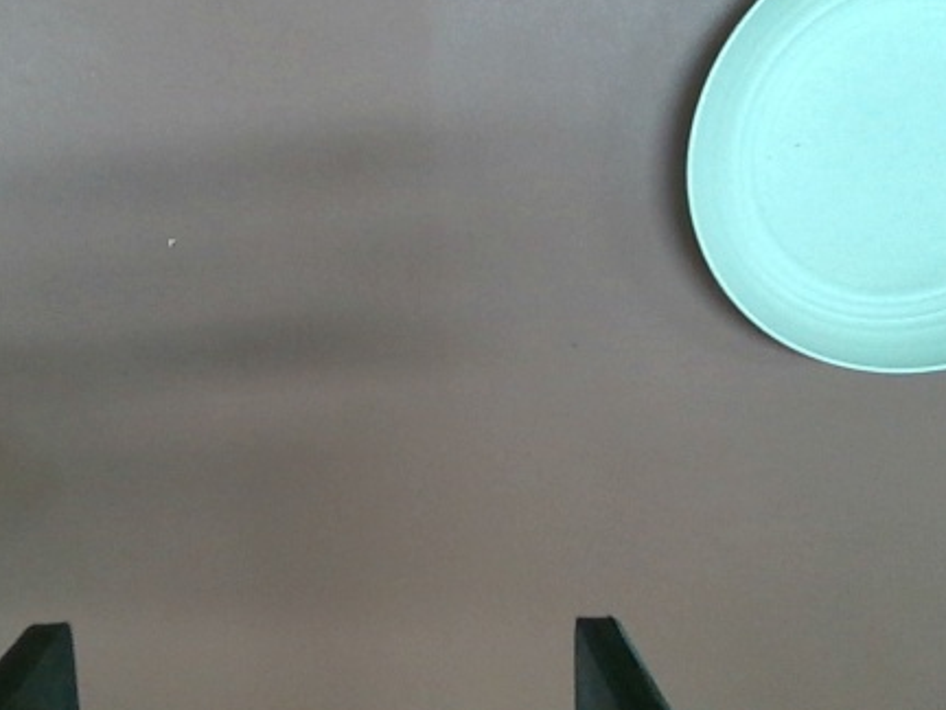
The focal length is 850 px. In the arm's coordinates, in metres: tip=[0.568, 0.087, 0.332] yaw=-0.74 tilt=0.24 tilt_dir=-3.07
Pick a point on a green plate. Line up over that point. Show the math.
Green plate: at (885, 141)
Going straight down, the gripper lands at: (455, 263)
Offset right in the image: about 0.216 m
Offset up in the image: about 0.069 m
Image right, in the arm's axes = (cos(yaw), sin(yaw)) = (cos(-0.74), sin(-0.74)) = (0.738, -0.674)
Image up, in the arm's axes = (-sin(yaw), cos(yaw)) = (0.674, 0.738)
Move = offset right * image right + offset up * image up = 0.216 * (0.738, -0.674) + 0.069 * (0.674, 0.738) = (0.206, -0.095) m
Target = tip + move = (0.568, 0.087) + (0.206, -0.095) = (0.774, -0.008) m
Length of the move = sqrt(0.206^2 + (-0.095)^2) = 0.227 m
Lined up to begin with (within 0.02 m)? 0.227 >= 0.02, so no
